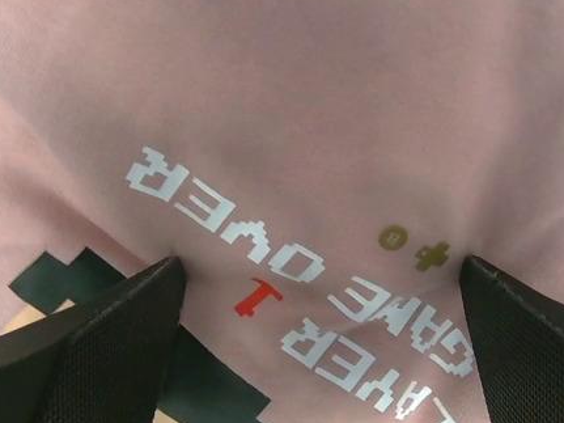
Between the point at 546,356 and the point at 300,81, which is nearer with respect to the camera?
the point at 546,356

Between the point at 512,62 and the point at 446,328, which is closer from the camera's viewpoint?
the point at 512,62

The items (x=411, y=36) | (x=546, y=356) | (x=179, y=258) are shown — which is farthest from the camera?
(x=179, y=258)

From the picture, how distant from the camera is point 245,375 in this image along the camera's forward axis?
14.7 cm

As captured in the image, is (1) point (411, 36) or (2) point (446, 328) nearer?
(1) point (411, 36)

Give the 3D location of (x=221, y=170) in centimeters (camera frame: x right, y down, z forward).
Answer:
(-1.4, -1.0, 12.7)

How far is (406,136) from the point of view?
0.401ft

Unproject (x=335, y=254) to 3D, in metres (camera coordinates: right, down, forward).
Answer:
(0.014, 0.011, 0.130)

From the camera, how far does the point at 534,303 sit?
4.04 inches

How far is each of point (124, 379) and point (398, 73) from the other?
0.091 metres

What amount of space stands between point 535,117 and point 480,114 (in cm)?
1.4

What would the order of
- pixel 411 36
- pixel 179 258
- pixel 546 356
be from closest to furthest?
pixel 546 356 < pixel 411 36 < pixel 179 258

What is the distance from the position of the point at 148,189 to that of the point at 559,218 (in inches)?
4.14

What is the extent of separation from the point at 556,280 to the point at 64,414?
0.119 meters

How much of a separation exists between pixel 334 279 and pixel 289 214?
0.069ft

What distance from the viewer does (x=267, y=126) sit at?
4.88 inches

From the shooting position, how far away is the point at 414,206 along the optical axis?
0.126 m

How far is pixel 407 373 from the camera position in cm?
14.6

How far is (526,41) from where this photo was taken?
0.373 ft

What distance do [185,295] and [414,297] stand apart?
6.2cm

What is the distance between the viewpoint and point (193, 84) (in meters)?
0.123

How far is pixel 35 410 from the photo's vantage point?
0.079 meters

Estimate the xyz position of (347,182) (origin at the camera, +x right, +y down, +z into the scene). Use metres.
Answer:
(0.016, -0.007, 0.126)
